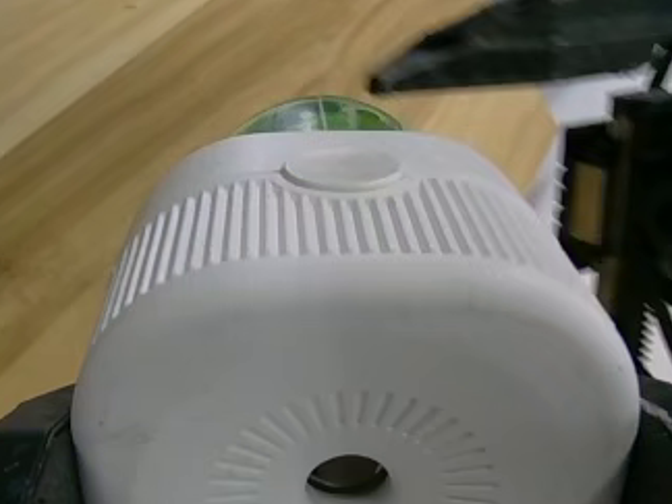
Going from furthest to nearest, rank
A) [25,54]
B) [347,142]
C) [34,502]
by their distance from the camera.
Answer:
[25,54] > [347,142] > [34,502]

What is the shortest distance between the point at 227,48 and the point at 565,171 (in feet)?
1.14

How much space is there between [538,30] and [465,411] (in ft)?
0.33

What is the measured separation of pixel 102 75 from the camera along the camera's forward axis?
1.380ft

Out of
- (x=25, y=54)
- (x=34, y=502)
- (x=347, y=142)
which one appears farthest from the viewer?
(x=25, y=54)

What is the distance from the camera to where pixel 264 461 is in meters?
0.08

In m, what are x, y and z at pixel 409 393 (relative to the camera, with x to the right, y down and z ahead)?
(0.007, 0.014, 0.078)

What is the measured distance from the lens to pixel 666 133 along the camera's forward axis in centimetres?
16.4

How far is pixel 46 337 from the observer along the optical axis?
36.2cm

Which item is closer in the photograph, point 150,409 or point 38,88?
point 150,409

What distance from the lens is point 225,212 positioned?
8.6 cm

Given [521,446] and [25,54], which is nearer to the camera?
[521,446]

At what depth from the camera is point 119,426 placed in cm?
7.7

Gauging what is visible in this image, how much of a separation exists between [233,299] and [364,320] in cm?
1.2

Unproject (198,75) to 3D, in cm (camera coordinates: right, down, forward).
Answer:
(-8.1, -10.3, 47.4)

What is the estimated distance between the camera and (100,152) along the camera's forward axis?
1.344 feet

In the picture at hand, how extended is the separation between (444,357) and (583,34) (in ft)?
0.33

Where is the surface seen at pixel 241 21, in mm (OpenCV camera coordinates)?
(-60, -144, 512)

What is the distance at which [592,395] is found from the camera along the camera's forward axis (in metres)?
0.08

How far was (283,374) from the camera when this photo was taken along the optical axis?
76mm

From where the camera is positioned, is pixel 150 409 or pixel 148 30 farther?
pixel 148 30
